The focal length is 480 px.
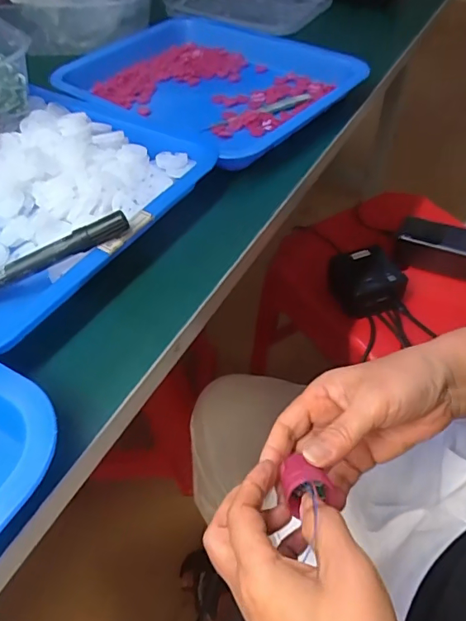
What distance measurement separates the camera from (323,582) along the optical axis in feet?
0.743

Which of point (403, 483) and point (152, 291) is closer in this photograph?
point (152, 291)

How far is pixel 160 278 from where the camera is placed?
1.192 ft

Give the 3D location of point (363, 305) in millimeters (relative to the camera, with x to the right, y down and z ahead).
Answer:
(171, -6, 630)

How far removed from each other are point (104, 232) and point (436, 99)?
1319 millimetres

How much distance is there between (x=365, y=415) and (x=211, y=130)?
12.05 inches

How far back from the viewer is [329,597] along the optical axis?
220 millimetres

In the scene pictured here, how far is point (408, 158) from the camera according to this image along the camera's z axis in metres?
1.587

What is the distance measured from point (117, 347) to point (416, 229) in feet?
1.625

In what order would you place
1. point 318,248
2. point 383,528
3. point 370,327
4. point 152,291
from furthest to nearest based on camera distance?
point 318,248, point 370,327, point 383,528, point 152,291

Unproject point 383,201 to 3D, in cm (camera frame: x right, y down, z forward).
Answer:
(24.0, -17.4, 76.3)

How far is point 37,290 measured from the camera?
13.19 inches

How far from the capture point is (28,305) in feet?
1.082

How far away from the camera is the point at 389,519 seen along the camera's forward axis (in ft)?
1.364

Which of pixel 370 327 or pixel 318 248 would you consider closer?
pixel 370 327

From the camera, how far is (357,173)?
144.3 cm

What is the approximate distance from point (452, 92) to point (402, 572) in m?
1.322

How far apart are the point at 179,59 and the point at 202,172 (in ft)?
0.833

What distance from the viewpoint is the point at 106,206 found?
359 mm

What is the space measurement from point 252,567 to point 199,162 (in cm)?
29.5

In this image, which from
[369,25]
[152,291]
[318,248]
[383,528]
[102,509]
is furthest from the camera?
[102,509]

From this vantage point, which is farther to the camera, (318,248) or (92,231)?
(318,248)

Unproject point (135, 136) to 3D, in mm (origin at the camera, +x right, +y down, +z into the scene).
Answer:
(-86, -152, 419)
